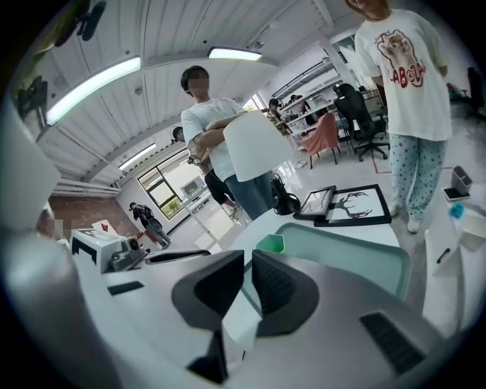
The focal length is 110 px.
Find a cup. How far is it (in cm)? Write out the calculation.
Pixel: (271, 244)
Edges: (257, 243), (284, 243)
Size in the image = 284 - 257 = 27 px
Physical size: about 5.7 cm
Depth = focal length * physical size / size in the image = 110 * 5.7 / 27 = 23.2 cm
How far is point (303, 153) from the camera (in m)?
2.961
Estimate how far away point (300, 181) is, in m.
1.930
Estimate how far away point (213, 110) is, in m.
0.630
